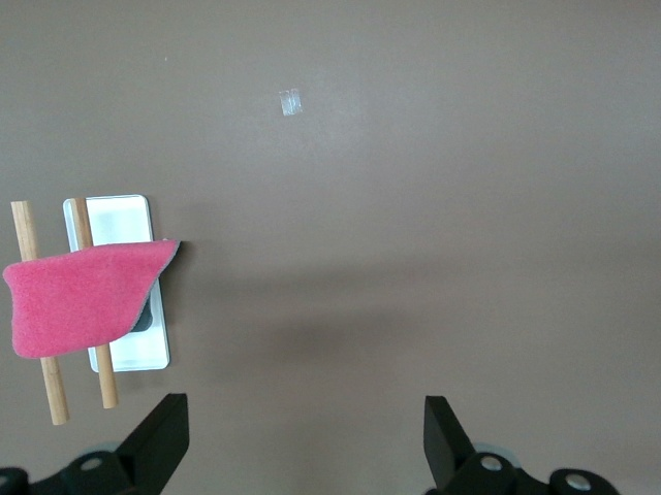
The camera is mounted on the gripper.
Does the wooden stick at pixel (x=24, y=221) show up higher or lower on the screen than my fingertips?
higher

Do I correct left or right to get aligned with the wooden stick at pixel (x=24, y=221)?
left

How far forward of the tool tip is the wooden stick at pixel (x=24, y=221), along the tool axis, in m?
0.233 m

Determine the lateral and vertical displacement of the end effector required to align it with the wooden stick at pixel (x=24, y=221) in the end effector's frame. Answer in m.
left: 0.295 m and up: 0.072 m

